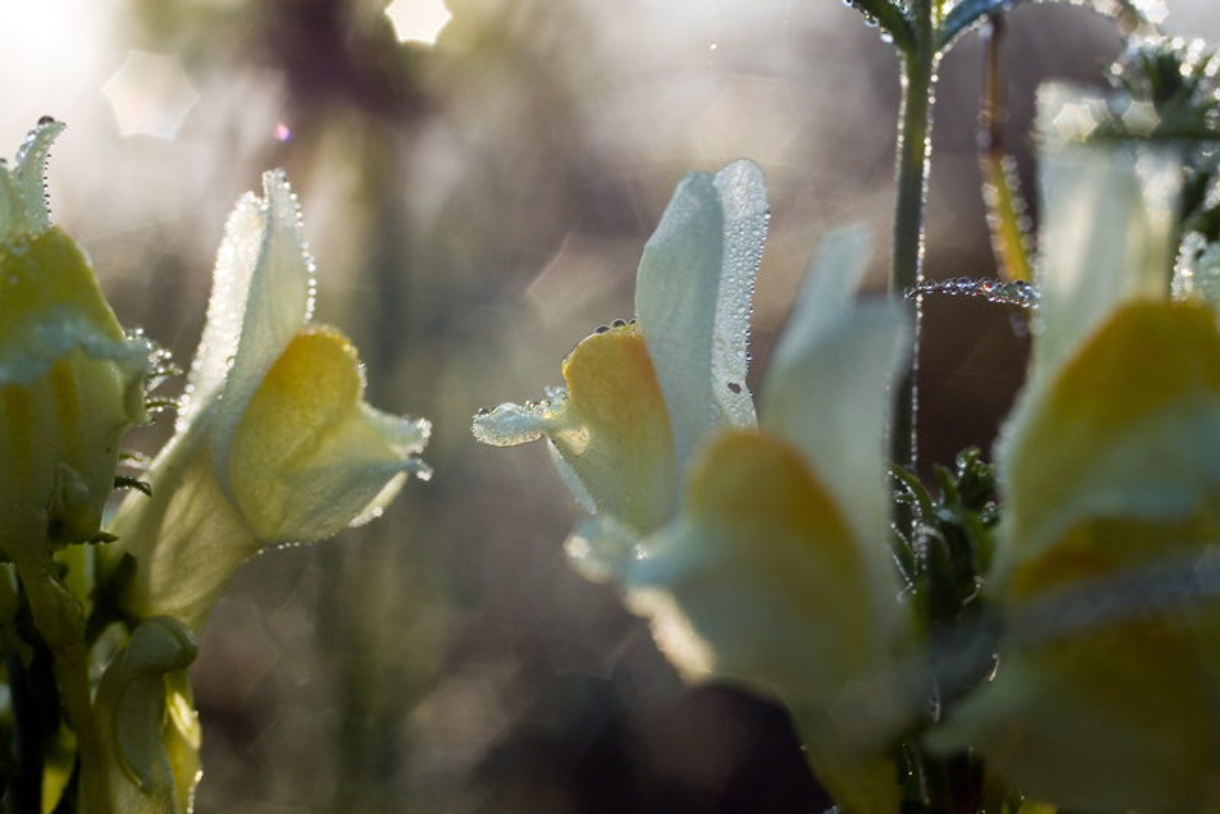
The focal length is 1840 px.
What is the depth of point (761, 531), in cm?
5.9
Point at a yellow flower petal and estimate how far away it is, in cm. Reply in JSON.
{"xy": [314, 444], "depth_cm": 8.1}
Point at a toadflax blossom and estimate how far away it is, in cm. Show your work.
Location: (260, 429)
Opposite edges: (195, 625), (282, 177)
Span in pixels = √((282 − 195)² + (625 − 177)²) = 456 px
True span ≈ 2.0 cm
Distance from the camera = focal length × true span / span in pixels = 1840 × 2.0 / 456 = 8.1 cm
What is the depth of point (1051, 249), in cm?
5.9
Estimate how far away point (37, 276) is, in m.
0.08
